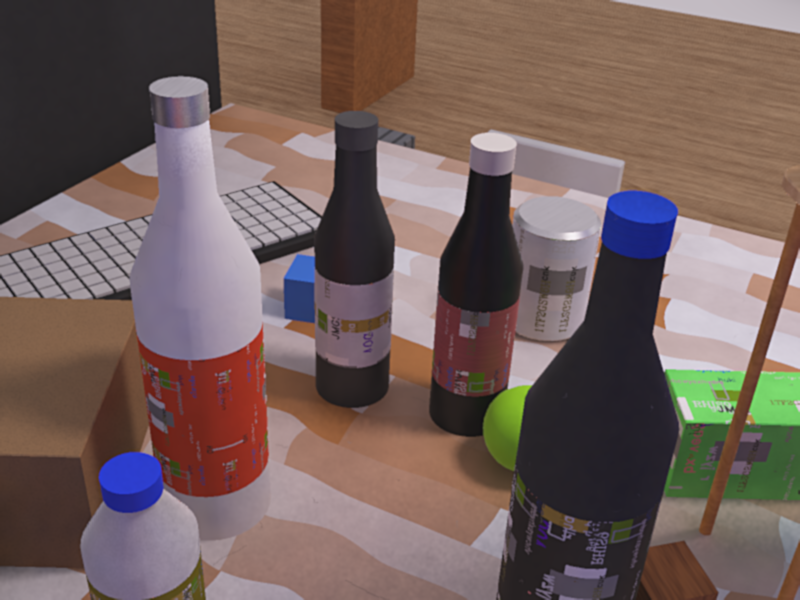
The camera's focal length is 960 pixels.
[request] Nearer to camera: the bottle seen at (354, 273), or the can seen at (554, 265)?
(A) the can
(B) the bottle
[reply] B
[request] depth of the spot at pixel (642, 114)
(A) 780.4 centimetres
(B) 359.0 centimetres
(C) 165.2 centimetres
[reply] B
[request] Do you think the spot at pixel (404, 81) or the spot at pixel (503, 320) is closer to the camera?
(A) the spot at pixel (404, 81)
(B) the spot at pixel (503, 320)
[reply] B
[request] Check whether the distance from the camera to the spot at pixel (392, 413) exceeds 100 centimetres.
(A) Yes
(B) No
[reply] B
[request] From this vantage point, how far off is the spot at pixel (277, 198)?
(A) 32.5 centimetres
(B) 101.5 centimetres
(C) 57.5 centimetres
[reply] B
